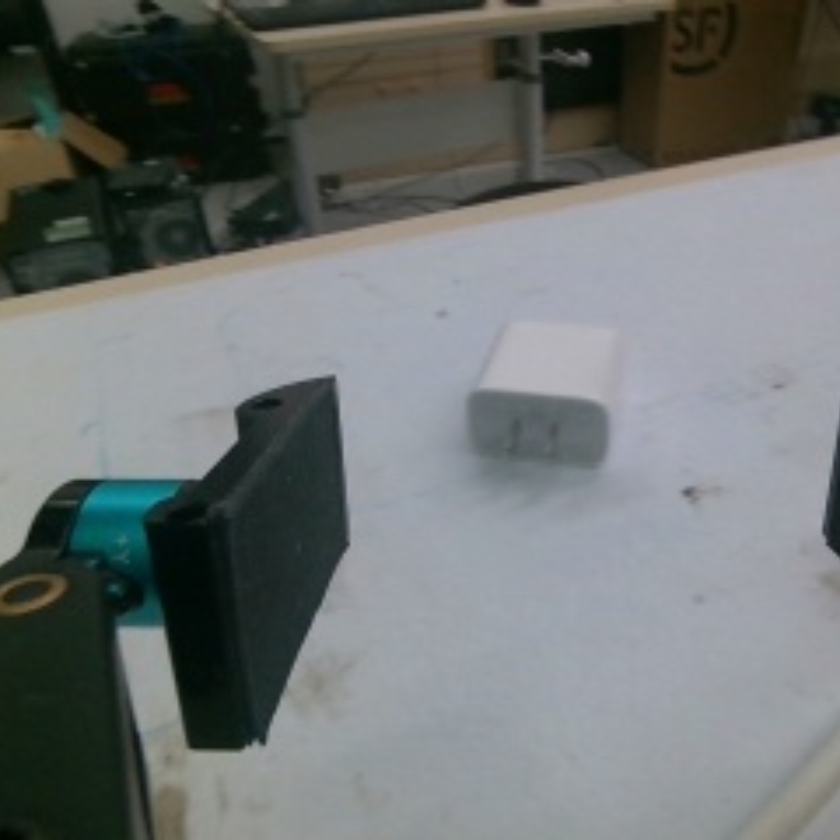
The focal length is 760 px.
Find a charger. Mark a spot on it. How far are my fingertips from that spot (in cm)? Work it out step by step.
Where the fingertips would meet: pixel (586, 470), depth ≈ 11.4 cm
Charger: pixel (544, 393), depth ≈ 24.4 cm
Forward = object depth − fingertip depth = 24.4 − 11.4 = 13.0 cm
Right of the fingertips ≈ -0.3 cm
Down from the fingertips ≈ -1.6 cm
Total distance = √(forward² + right² + down²) = √(13.0² + (-0.3)² + (-1.6)²) = 13.1 cm
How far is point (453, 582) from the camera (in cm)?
21.6
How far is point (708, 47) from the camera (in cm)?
244.9
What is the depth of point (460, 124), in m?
1.91
